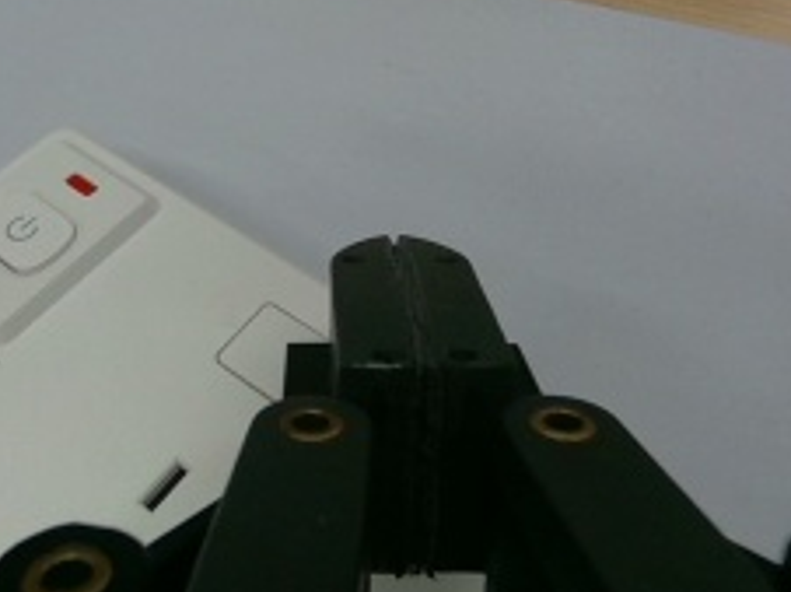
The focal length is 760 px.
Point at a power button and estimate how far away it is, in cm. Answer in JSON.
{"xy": [22, 229], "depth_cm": 13.4}
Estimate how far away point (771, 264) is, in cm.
16.1
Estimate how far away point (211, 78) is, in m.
0.198
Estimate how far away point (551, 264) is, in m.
0.162
